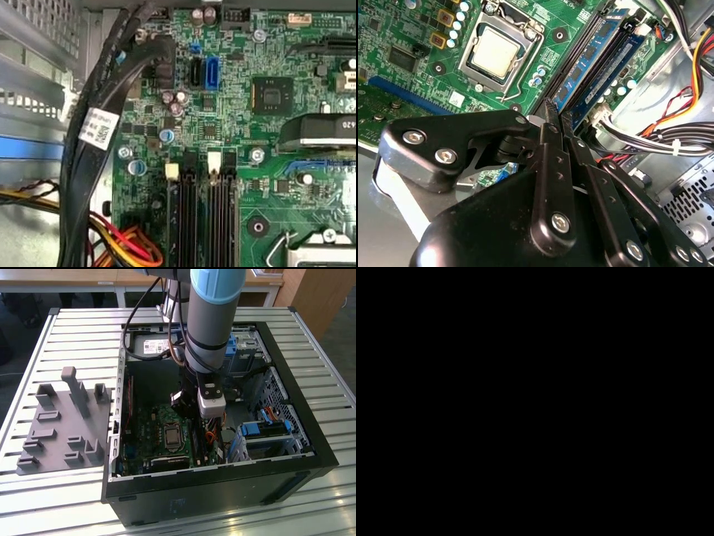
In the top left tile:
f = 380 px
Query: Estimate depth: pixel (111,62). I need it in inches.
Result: 6.3 inches
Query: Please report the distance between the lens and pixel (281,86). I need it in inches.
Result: 8.1 inches
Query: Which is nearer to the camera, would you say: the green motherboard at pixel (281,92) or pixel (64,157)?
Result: Pixel (64,157)
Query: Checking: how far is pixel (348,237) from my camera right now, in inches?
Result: 7.8 inches
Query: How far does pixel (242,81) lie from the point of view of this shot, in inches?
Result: 8.2 inches
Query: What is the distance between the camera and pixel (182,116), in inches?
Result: 8.3 inches
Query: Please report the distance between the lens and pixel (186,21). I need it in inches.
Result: 8.4 inches
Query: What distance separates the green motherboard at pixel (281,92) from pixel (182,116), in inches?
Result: 2.2 inches
